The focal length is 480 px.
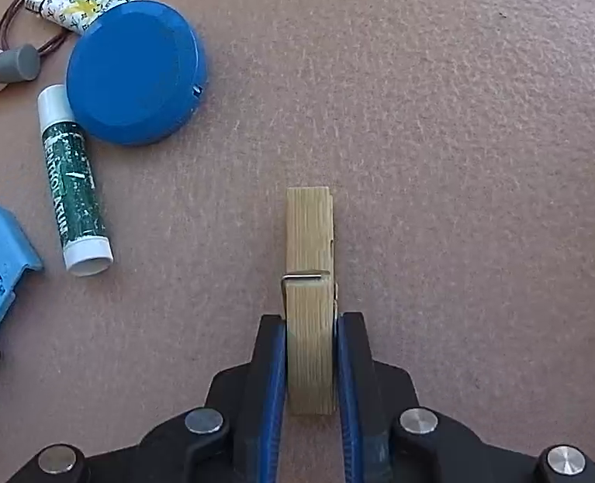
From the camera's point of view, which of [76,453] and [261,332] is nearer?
[76,453]

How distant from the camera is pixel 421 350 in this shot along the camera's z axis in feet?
0.411

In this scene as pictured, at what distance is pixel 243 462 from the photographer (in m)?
0.075

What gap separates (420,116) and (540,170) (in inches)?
1.58

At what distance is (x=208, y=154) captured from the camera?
149 mm

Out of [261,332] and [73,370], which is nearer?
[261,332]

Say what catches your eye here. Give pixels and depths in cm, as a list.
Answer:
- wooden clothespin (310, 234): 12.4 cm

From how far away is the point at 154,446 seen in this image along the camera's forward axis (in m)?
0.074

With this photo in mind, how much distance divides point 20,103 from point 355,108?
0.139 meters

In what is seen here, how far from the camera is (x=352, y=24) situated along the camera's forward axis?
0.488 feet

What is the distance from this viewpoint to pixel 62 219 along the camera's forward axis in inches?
5.43

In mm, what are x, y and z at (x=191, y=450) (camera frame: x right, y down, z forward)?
(-18, 35, 74)

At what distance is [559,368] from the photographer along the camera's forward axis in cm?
11.6

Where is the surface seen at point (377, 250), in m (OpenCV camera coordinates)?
(0.022, 0.003, 0.133)

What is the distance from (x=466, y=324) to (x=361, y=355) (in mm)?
39

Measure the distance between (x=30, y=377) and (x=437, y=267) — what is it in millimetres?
141

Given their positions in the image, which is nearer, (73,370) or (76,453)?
(76,453)

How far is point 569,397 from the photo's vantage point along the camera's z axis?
11.4cm
